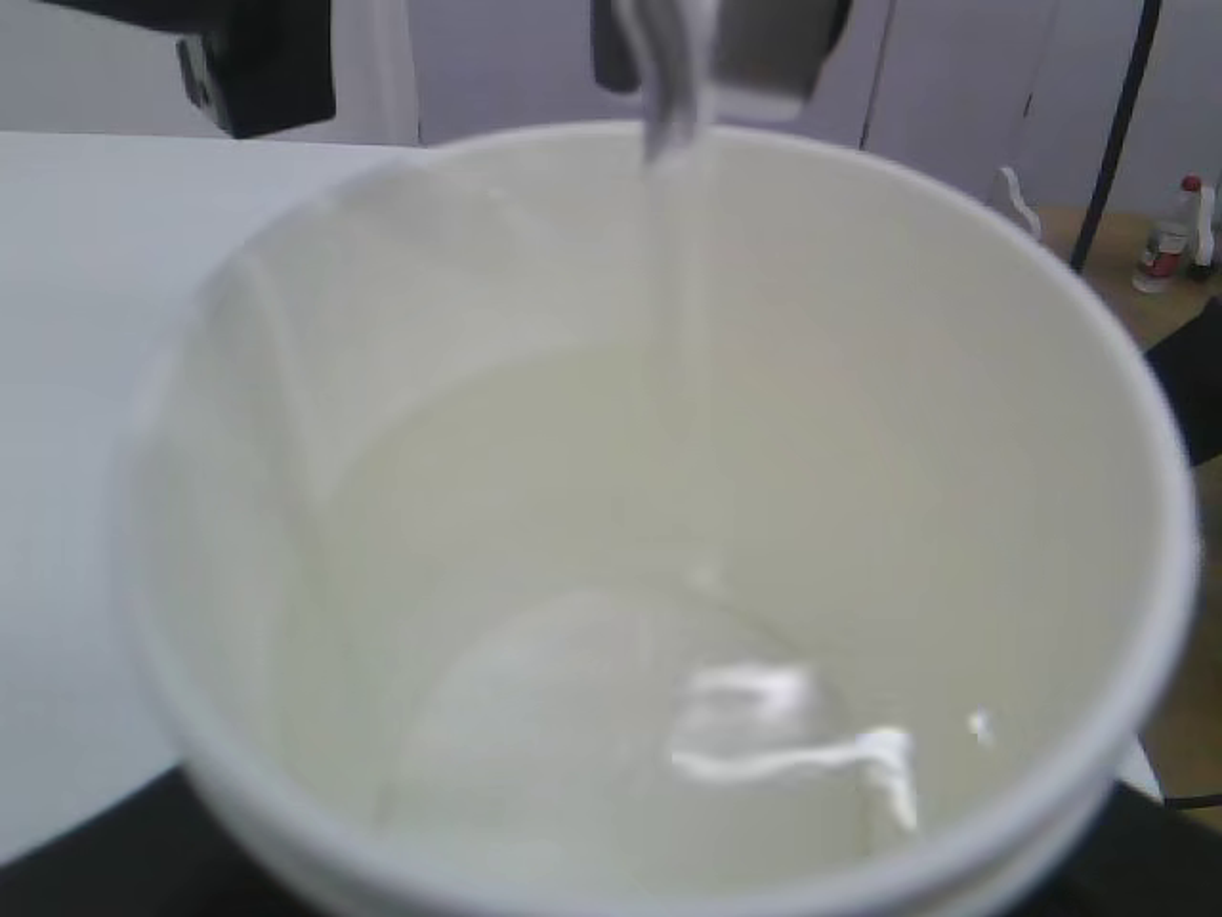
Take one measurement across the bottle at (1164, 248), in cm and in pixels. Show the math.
Real size ≈ 19.9 cm
Edges: (1146, 291), (1196, 176)
Size in pixels = √((1196 − 1146)² + (291 − 176)²) = 125 px
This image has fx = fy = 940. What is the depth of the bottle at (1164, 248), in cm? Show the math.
Distance from the camera = focal length × real size ÷ size in pixels = 940 × 19.9 ÷ 125 = 149.6 cm
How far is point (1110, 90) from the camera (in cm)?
133.0
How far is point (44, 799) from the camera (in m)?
0.225
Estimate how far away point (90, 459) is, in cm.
32.1
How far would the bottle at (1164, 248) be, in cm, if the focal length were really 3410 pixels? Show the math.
Distance from the camera = focal length × real size ÷ size in pixels = 3410 × 19.9 ÷ 125 = 542.9 cm
